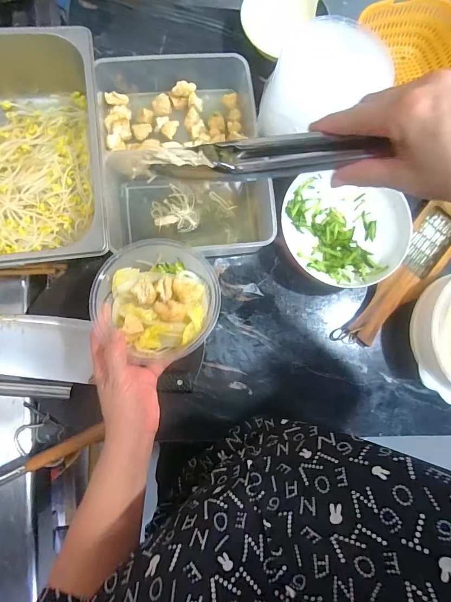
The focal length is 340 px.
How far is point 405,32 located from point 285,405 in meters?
0.638

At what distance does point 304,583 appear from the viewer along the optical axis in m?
0.210

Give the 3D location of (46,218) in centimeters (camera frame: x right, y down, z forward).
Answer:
(-25.4, -11.7, 48.1)

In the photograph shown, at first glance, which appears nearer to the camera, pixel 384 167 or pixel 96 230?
pixel 384 167

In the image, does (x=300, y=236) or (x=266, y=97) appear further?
(x=300, y=236)

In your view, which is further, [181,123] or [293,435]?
[181,123]

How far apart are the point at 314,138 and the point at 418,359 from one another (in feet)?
1.296

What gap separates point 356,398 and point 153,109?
0.564 metres

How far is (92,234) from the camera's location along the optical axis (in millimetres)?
407

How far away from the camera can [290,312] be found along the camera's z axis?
1.782 feet

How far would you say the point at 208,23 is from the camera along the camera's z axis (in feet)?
1.999

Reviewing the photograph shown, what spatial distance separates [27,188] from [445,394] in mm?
668

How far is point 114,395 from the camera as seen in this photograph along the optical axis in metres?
0.344

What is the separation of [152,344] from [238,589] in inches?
9.78

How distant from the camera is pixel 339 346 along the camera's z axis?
1.759 feet

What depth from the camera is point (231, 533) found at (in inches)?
10.00

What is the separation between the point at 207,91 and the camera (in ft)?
1.839

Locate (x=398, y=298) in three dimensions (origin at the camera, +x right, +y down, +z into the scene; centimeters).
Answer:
(27.5, -0.4, 53.9)

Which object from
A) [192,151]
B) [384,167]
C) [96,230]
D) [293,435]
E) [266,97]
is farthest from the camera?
[266,97]

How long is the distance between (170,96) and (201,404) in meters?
0.489

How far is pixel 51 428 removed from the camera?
0.482 metres

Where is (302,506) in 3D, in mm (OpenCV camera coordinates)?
(59, 158, 260)

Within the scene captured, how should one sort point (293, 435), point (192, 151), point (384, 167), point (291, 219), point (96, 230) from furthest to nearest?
1. point (291, 219)
2. point (96, 230)
3. point (293, 435)
4. point (192, 151)
5. point (384, 167)
